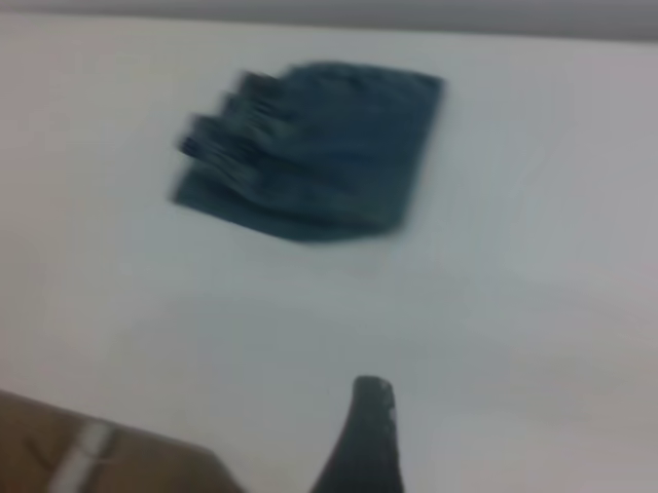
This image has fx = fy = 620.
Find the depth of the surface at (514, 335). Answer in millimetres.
Around 542 millimetres.

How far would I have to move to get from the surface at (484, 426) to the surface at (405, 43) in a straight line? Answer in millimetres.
Around 502 millimetres.

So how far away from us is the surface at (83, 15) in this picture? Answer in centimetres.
Around 97.4 centimetres.

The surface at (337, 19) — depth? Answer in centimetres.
Around 87.4 centimetres.

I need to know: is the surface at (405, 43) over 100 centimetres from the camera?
No.

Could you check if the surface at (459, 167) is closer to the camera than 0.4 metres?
No.

